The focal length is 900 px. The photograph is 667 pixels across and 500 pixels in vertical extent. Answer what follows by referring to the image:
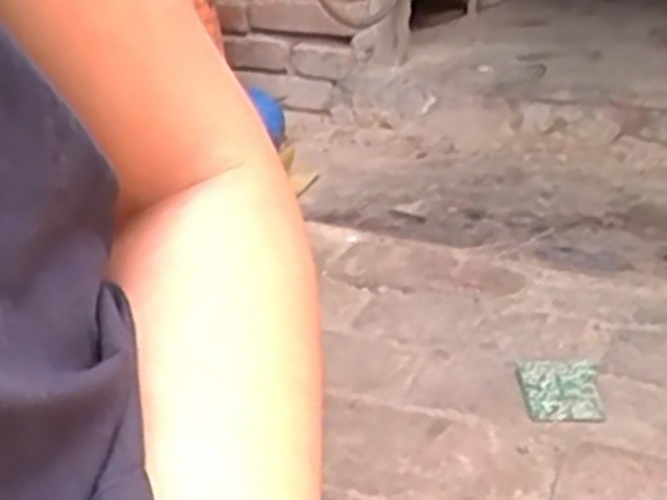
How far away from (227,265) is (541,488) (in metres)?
0.48

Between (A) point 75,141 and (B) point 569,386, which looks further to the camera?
(B) point 569,386

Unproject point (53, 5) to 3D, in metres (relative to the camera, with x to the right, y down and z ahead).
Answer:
(-0.073, -0.064, 0.236)

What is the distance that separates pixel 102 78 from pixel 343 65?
1370mm

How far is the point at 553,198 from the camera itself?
1222 millimetres

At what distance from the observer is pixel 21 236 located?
0.728 feet

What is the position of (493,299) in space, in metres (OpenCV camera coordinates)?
(0.179, 0.056, 1.005)

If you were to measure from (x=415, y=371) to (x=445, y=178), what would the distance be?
565 mm

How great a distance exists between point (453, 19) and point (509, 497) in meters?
1.65

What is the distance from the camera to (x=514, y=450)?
732 mm

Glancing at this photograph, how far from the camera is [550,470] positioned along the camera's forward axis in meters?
0.70

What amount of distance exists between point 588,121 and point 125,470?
1262 millimetres

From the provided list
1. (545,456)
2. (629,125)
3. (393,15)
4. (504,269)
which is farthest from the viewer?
(393,15)

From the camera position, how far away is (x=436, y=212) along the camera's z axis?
1.25m

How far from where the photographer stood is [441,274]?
1.07 m

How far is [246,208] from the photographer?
29.5cm

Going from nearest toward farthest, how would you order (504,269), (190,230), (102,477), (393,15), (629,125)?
(102,477), (190,230), (504,269), (629,125), (393,15)

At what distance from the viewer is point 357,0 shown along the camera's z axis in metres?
1.57

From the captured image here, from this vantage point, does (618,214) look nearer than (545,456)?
No

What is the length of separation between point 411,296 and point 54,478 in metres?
0.82

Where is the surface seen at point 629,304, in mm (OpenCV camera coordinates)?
(318, 59, 959)

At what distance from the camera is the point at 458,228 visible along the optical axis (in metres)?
1.20
